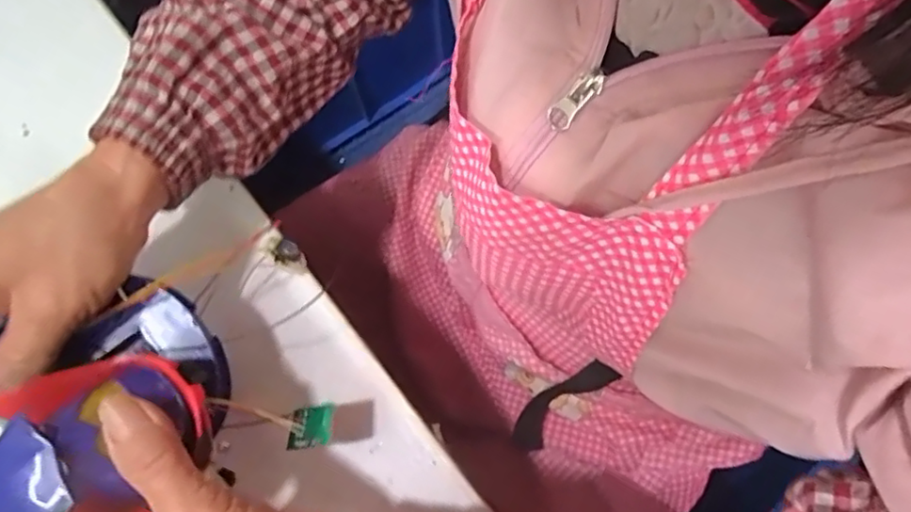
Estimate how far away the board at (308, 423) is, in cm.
29.8
